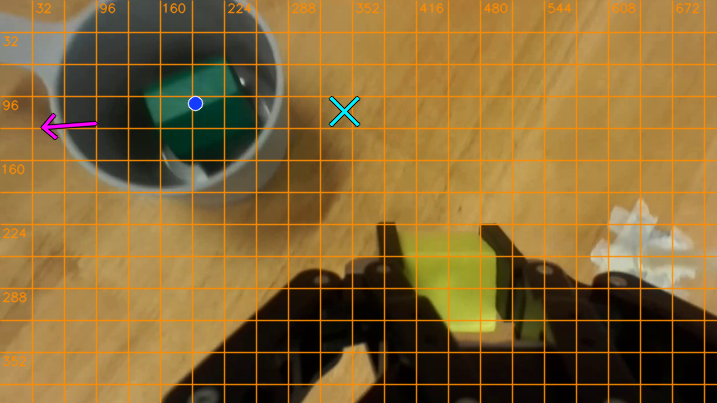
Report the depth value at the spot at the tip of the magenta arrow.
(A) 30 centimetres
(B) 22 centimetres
B
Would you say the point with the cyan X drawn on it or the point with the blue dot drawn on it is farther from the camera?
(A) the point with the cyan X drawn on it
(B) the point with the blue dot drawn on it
A
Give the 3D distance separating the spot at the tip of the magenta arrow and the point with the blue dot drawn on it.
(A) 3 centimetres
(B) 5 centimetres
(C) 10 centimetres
C
